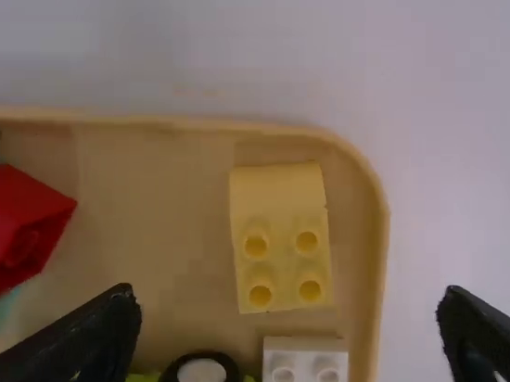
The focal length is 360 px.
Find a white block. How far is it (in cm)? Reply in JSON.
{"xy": [305, 366], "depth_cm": 13.4}
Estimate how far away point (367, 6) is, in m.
0.13
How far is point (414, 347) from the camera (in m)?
0.15
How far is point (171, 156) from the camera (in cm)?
13.5
